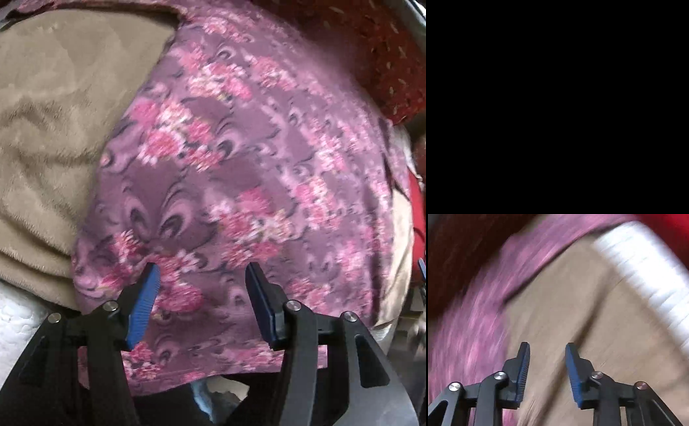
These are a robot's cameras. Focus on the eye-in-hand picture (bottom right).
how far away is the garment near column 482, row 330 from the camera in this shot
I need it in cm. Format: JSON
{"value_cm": 29.8}
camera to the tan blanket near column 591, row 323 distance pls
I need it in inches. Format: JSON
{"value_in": 7.3}
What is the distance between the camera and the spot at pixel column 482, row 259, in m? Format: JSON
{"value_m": 0.524}
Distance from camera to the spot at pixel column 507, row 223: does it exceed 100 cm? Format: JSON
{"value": false}
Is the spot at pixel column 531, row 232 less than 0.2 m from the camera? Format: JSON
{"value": false}
